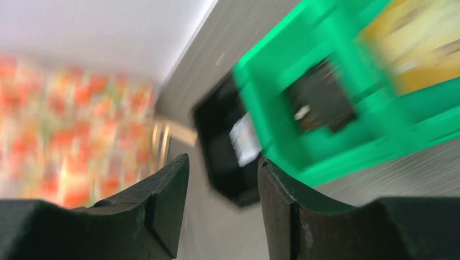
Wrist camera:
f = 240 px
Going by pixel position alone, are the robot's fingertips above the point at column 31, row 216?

Yes

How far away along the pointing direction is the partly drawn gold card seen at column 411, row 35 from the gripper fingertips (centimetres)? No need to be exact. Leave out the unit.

14

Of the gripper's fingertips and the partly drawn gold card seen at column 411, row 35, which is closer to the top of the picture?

The partly drawn gold card seen at column 411, row 35

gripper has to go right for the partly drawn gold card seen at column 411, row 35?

Yes

